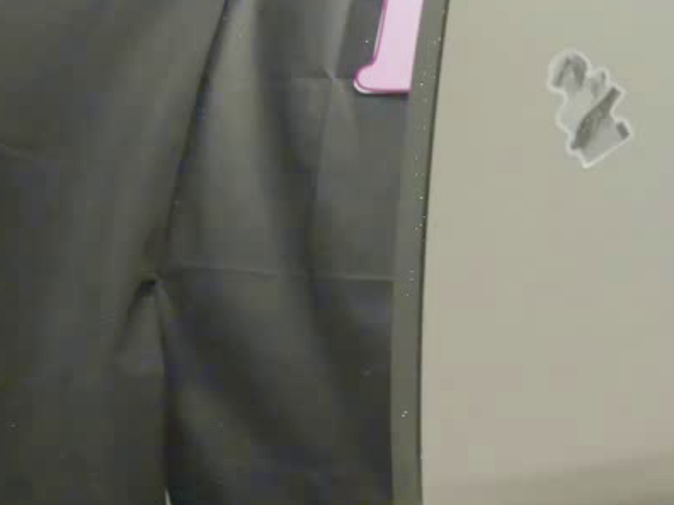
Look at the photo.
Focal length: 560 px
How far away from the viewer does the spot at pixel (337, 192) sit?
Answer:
Maybe 92.4 centimetres.
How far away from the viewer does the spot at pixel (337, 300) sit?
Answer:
Maybe 91.0 centimetres.
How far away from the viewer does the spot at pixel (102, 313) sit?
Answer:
Maybe 87.9 centimetres.
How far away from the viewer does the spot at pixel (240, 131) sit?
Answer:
Maybe 98.6 centimetres.
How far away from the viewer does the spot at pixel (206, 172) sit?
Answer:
Maybe 99.9 centimetres.
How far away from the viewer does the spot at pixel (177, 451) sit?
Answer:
Maybe 97.7 centimetres.
